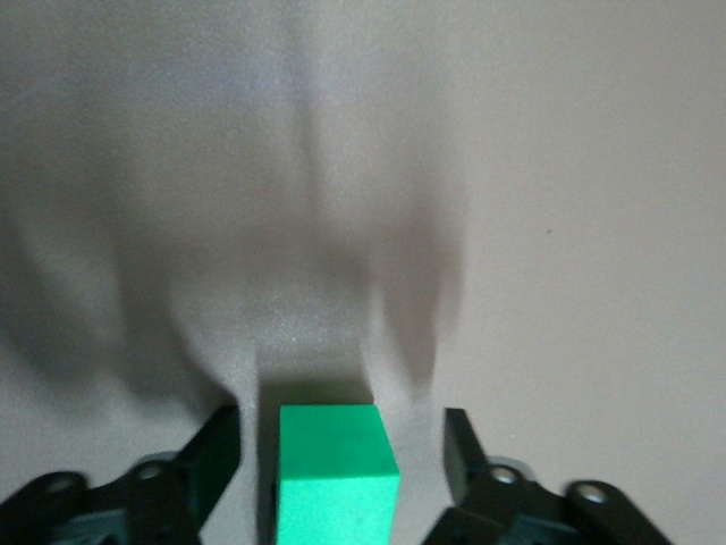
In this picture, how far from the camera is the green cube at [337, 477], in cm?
12.7
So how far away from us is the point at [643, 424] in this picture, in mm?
199
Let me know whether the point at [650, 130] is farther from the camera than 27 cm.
no
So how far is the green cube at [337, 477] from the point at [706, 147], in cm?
17.0
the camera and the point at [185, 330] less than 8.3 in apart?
yes
